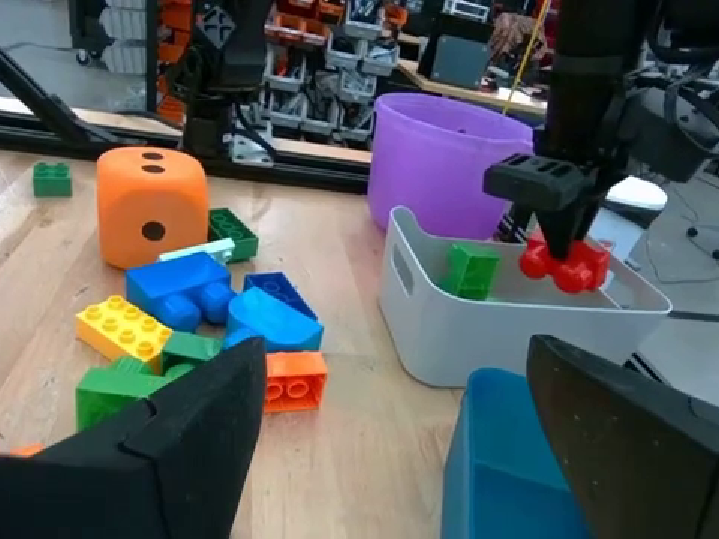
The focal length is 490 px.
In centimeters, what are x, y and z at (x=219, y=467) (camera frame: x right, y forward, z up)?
(-2.3, 7.7, -3.2)

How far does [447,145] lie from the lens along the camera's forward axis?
0.448 meters

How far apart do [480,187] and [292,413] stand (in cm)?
29.2

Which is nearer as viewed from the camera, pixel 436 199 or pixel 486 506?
pixel 486 506

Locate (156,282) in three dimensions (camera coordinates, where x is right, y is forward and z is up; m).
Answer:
(-0.141, 0.331, -0.009)

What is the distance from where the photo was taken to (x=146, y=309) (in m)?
0.325

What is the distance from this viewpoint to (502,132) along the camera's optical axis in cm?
54.1

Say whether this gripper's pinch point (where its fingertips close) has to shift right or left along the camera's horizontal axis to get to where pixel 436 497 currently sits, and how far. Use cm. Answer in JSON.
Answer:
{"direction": "right", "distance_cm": 3.5}

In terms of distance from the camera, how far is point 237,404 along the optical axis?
3.32 inches

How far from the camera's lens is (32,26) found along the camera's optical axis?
12.134 ft

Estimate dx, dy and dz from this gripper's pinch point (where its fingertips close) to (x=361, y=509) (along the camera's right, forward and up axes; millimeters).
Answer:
(-7, 144, -108)

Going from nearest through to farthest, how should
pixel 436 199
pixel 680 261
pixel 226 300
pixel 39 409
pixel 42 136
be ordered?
pixel 39 409 → pixel 226 300 → pixel 436 199 → pixel 42 136 → pixel 680 261

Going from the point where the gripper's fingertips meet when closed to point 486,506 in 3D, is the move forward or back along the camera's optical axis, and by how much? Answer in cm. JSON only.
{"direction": "forward", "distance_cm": 16.3}

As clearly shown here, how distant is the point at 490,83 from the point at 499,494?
2.387m

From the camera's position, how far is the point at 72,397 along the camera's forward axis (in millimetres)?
273

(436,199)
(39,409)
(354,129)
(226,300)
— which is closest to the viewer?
(39,409)

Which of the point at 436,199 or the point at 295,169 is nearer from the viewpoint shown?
the point at 436,199

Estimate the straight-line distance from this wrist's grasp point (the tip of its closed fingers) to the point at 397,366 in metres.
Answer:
0.256

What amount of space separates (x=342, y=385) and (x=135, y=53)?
2649 mm

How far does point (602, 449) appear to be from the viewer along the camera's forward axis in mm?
79

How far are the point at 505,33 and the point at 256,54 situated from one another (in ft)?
8.857

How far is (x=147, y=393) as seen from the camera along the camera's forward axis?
0.815 feet

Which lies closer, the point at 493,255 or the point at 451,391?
the point at 451,391

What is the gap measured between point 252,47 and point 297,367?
377 millimetres

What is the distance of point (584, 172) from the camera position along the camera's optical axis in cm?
33.0

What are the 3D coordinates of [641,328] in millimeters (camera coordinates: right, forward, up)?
(198, 343, -42)

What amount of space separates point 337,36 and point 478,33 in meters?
0.618
